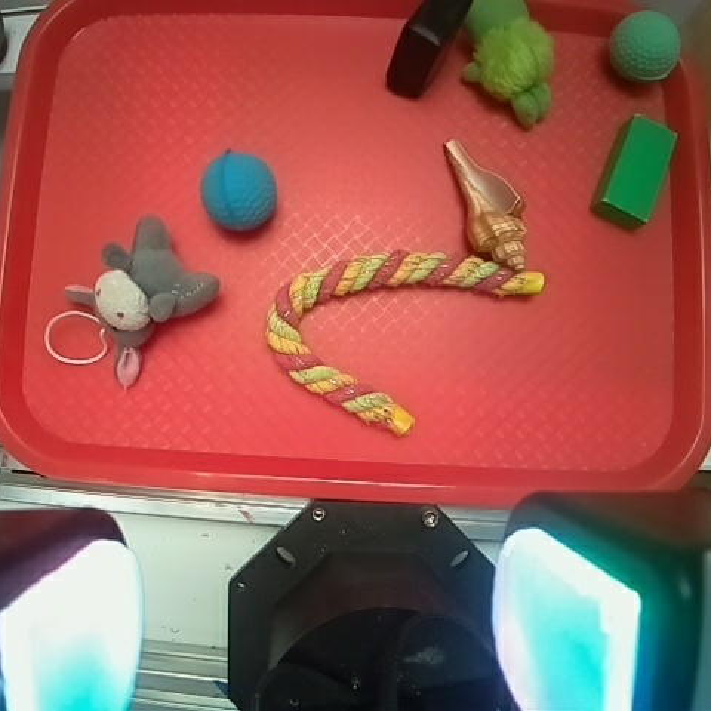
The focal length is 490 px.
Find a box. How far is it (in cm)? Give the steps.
Pixel: (425, 42)
Opposite edges: (402, 32), (446, 53)
Apparent size = √((446 - 402)² + (53 - 32)²) = 49 px
Actual size ≈ 2.6 cm
Depth = focal length × actual size / apparent size = 490 × 2.6 / 49 = 26.0 cm
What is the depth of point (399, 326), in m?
0.270
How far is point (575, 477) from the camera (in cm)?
26.0
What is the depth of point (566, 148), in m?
0.276
